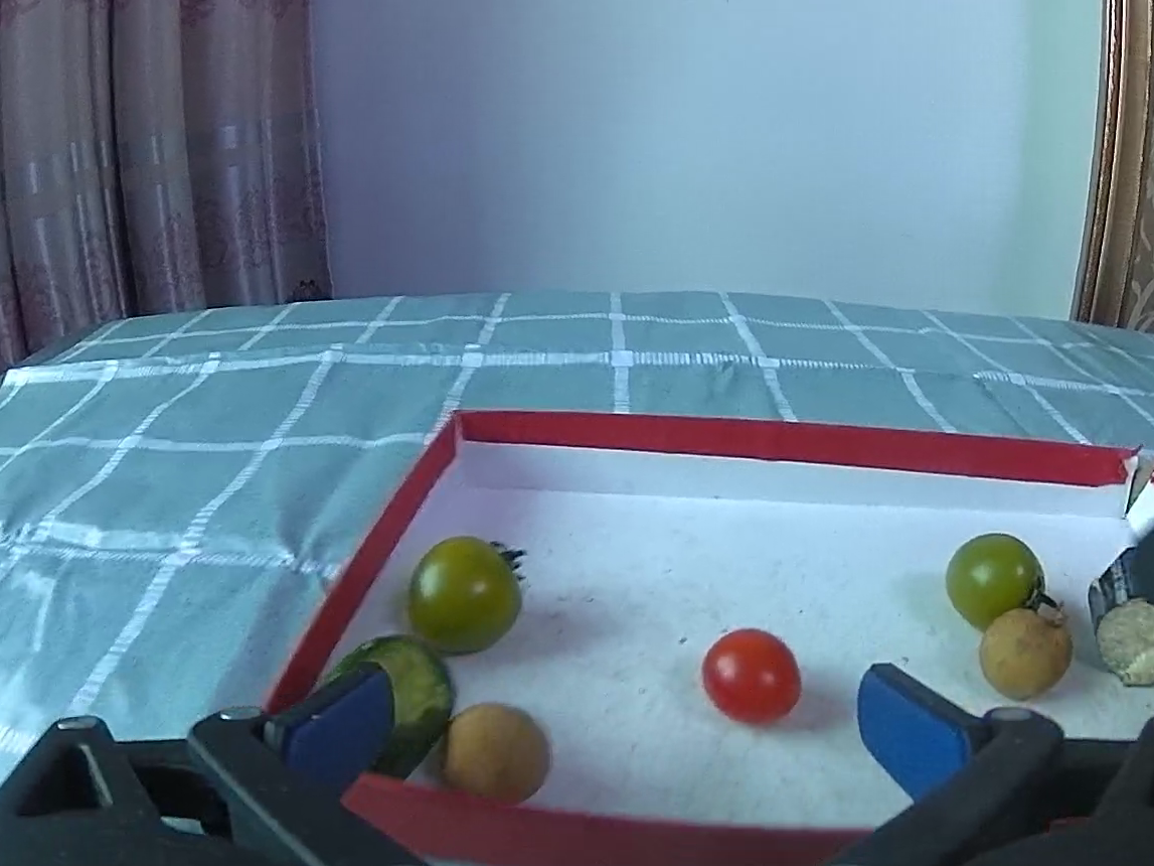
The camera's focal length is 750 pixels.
<question>Determine the physical width of the red tomato. Use a full sentence.</question>
<answer>The estimated width of the red tomato is 2.6 centimetres.</answer>
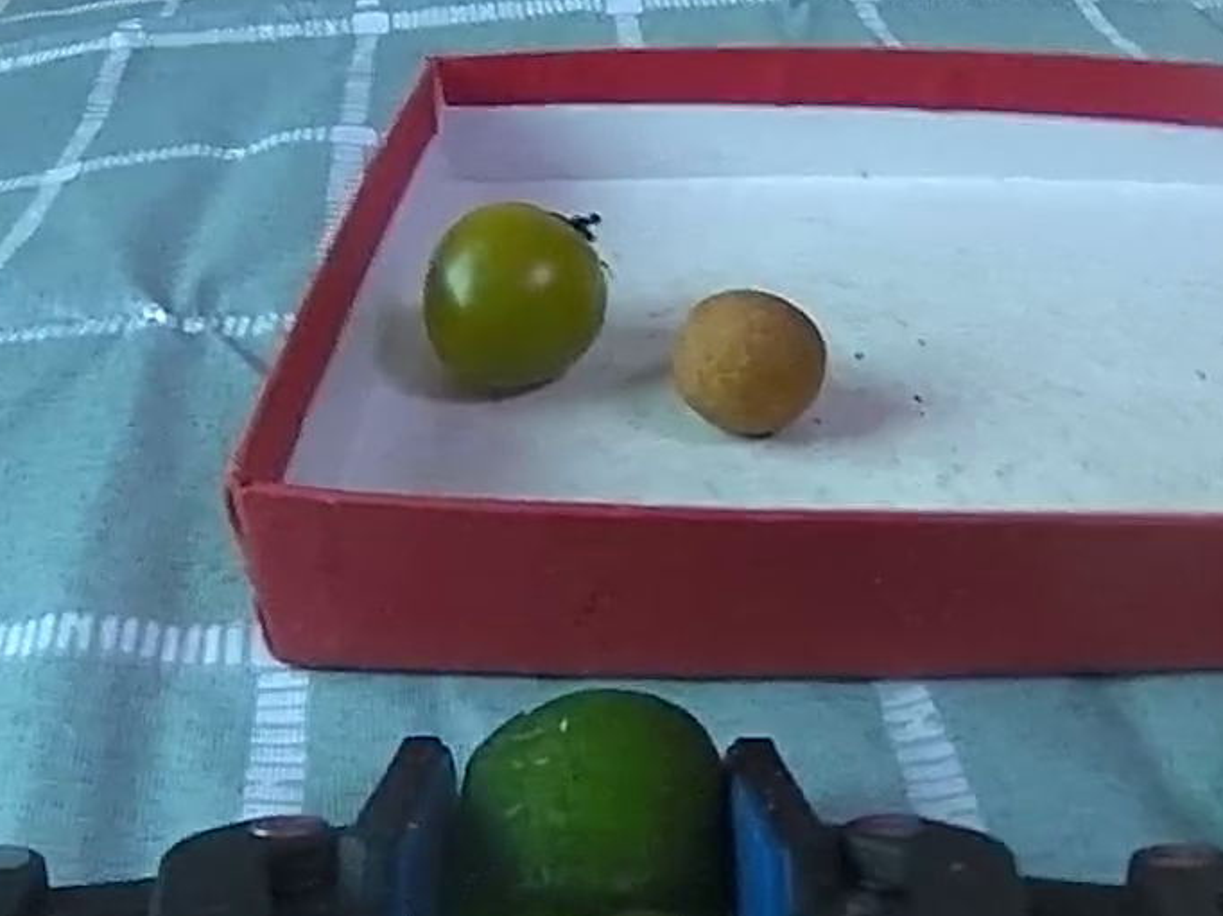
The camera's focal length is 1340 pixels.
<question>Determine the physical width of the green tomato. Use a full sentence.</question>
<answer>The estimated width of the green tomato is 3.4 centimetres.</answer>
